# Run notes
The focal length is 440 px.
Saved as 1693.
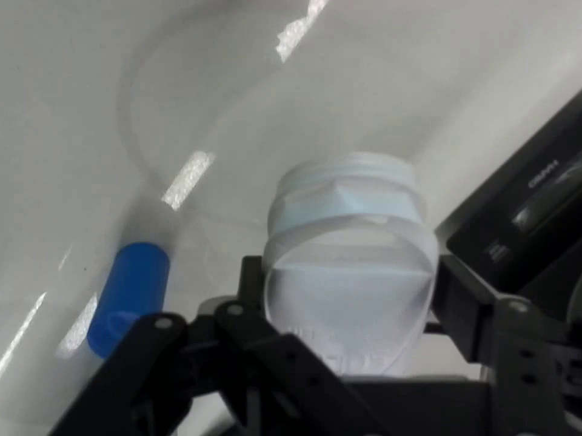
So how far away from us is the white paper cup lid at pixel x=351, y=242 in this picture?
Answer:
~145mm
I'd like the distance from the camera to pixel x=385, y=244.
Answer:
~147mm
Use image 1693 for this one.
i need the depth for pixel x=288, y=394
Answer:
~84mm
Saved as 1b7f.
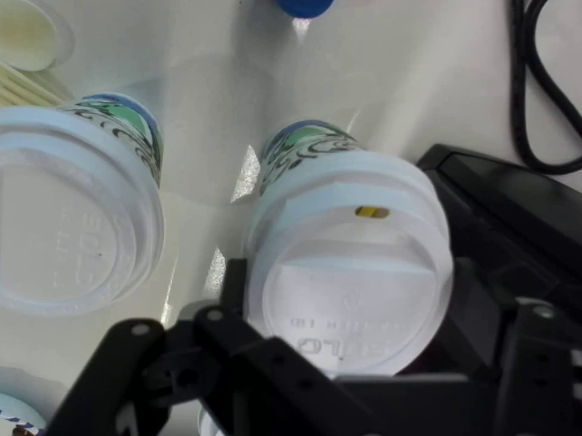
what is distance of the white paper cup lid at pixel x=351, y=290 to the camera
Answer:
~154mm
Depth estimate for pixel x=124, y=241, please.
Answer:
~171mm
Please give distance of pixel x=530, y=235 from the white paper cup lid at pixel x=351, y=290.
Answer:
~102mm
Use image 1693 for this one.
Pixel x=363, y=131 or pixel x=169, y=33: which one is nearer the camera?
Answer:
Pixel x=169, y=33
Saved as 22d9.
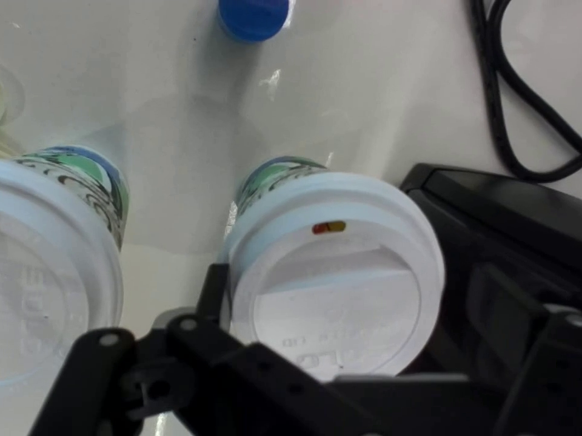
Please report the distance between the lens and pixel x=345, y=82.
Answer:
~260mm
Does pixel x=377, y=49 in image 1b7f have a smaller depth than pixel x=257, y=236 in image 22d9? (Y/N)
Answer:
N
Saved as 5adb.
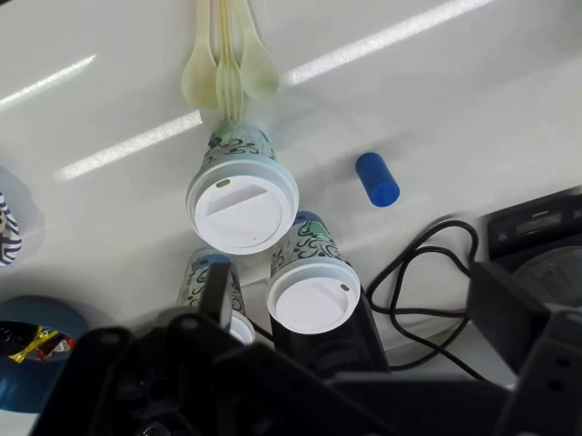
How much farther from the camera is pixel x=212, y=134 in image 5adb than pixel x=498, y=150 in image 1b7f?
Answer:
118mm
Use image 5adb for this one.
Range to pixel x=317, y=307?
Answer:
~417mm
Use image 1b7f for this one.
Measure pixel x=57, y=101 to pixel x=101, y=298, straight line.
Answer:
~139mm
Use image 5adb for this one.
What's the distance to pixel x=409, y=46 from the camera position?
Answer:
~412mm
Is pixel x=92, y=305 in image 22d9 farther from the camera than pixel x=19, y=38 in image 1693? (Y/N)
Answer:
N
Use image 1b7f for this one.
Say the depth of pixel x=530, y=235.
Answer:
~205mm
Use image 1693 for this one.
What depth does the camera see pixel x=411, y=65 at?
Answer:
~216mm
